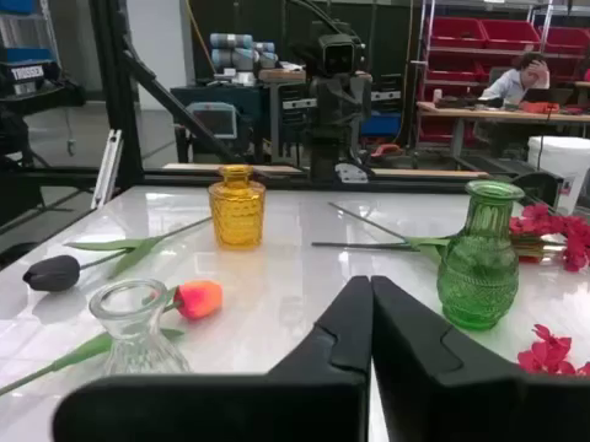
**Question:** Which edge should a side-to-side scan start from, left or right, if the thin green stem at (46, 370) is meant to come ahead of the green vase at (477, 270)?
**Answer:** left

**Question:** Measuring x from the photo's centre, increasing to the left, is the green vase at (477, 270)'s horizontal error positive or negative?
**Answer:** negative

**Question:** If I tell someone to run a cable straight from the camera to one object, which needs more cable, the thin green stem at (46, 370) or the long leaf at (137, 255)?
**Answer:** the long leaf

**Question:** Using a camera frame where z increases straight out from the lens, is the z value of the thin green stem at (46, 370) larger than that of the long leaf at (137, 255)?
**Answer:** no

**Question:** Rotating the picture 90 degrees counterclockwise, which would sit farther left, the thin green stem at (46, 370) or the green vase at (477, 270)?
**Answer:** the green vase

